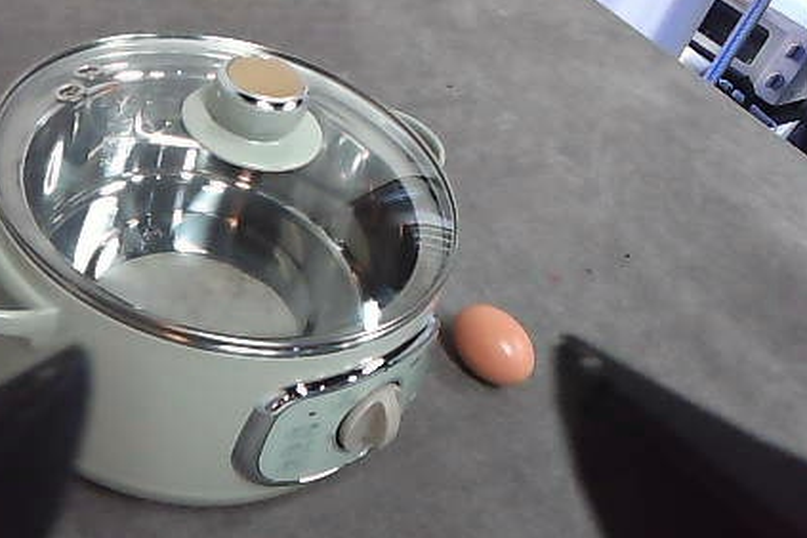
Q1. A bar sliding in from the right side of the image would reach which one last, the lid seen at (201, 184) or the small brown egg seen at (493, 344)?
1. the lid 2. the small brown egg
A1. 1.

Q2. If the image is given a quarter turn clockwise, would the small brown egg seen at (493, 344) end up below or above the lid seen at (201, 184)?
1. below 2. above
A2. 1.

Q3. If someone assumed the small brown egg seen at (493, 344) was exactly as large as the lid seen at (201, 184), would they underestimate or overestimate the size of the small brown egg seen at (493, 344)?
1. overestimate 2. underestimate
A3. 1.

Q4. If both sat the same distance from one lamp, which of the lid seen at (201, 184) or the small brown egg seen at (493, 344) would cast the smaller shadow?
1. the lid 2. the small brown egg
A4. 2.

